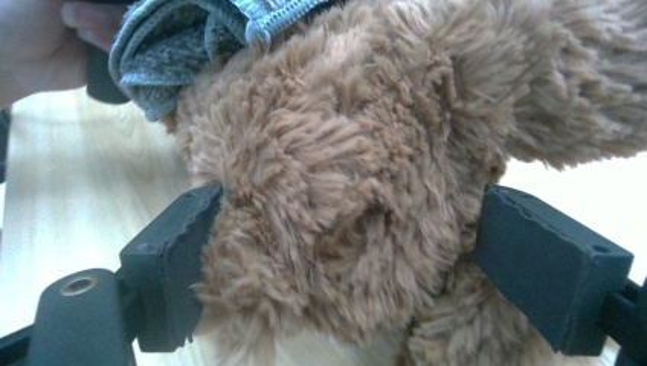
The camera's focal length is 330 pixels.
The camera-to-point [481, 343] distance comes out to one hundred six millimetres.
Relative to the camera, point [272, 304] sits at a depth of seventy-nine millimetres.
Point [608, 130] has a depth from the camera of eighty-four millimetres.
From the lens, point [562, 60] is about eighty-two millimetres away.
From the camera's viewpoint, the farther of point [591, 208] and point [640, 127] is point [591, 208].
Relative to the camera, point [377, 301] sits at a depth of eighty-three millimetres.
